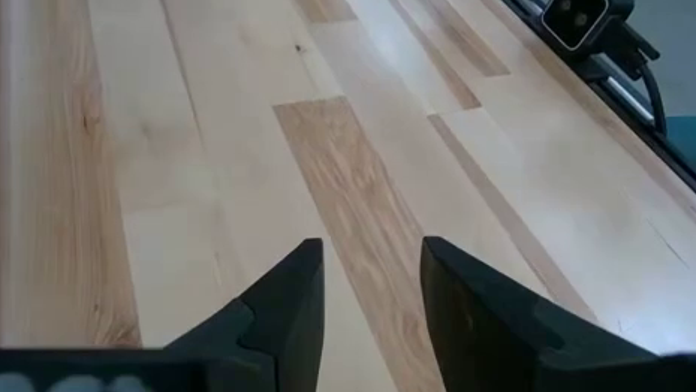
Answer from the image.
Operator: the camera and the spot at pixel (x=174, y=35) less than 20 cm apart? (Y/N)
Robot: N
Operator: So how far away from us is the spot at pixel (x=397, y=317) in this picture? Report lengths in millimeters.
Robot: 212 mm
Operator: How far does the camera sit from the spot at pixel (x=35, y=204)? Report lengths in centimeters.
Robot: 20.9 cm
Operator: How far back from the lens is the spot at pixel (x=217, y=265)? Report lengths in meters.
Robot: 0.209 m
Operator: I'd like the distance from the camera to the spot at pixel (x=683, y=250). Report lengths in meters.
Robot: 0.273 m
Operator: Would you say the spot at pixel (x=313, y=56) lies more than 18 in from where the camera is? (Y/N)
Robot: N
